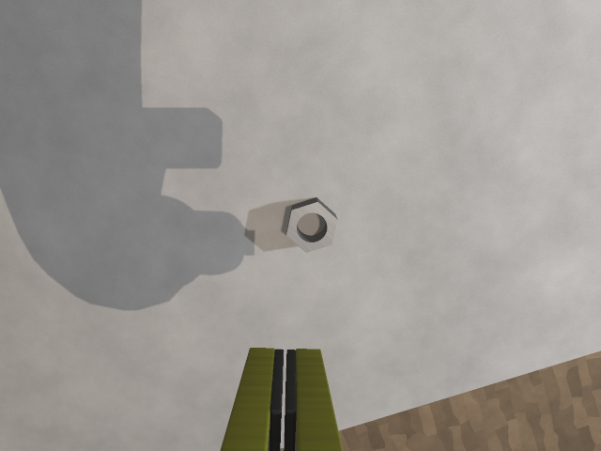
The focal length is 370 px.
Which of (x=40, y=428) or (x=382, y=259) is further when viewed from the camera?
(x=40, y=428)

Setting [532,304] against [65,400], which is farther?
[65,400]

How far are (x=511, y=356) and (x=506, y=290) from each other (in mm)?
59

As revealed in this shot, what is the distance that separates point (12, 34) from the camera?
0.770 ft

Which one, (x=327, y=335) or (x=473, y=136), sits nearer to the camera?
(x=473, y=136)

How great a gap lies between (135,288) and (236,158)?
0.418 ft

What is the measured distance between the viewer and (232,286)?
28.1cm

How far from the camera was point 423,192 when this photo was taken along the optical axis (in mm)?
263

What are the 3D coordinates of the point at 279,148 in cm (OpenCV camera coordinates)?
(-1.5, -5.3, 25.5)

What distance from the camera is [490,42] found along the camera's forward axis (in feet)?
0.781

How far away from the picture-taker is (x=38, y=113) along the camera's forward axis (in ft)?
0.812

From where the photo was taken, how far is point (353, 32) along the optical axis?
9.29 inches

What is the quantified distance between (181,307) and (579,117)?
0.315m

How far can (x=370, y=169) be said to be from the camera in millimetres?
259

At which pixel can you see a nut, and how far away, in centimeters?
(318, 238), 26.0 centimeters

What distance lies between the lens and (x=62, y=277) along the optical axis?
10.97 inches

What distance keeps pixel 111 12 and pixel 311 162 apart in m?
0.157

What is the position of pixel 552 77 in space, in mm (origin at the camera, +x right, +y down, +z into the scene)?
(167, -98, 244)
